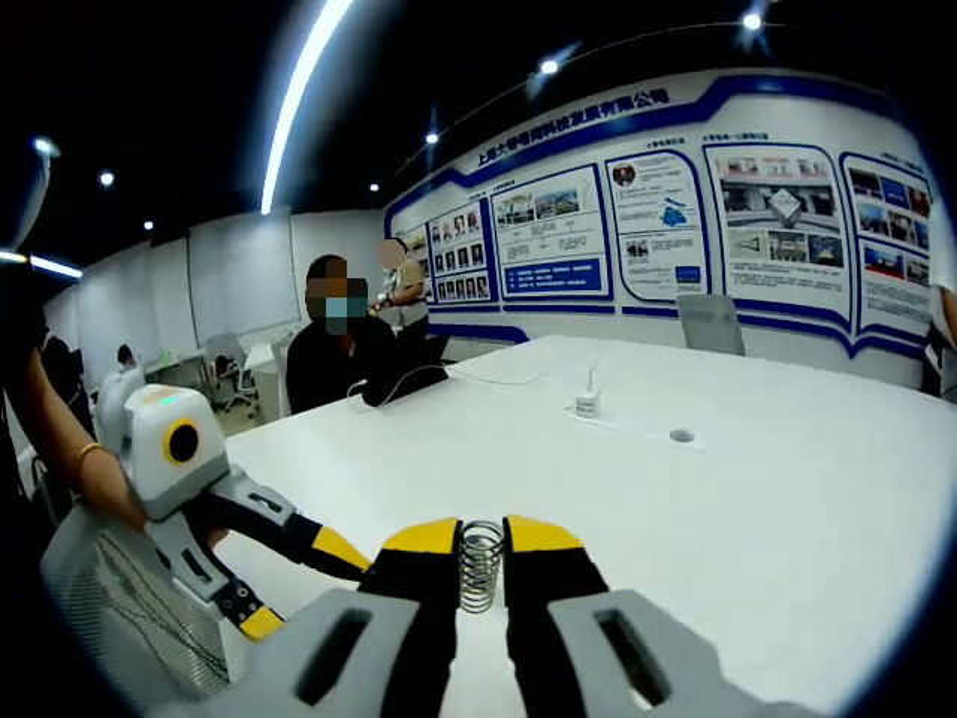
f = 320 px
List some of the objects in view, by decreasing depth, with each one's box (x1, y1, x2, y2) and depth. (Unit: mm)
1. gray mesh chair: [203, 334, 256, 410]; 3093 mm
2. gray mesh chair: [677, 295, 746, 356]; 1141 mm
3. white power adapter: [574, 389, 600, 419]; 501 mm

